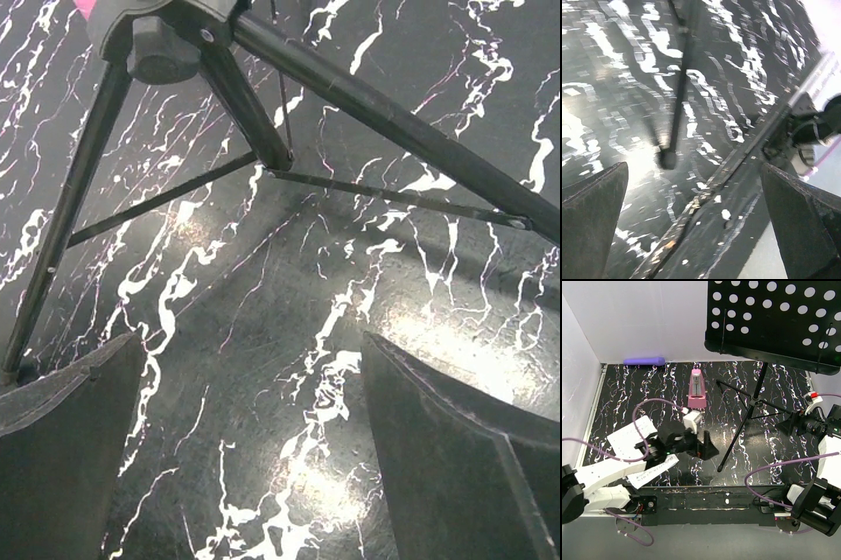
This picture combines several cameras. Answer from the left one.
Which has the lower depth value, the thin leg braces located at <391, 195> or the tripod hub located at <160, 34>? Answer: tripod hub
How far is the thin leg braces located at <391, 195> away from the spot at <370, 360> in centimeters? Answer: 19.6
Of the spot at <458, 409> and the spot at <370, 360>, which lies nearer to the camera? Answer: spot at <458, 409>
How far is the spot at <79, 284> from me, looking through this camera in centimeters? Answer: 37.4
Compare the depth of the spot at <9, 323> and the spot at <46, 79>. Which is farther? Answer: spot at <46, 79>
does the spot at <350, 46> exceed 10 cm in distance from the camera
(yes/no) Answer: Yes.
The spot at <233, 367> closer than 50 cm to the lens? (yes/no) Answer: Yes.
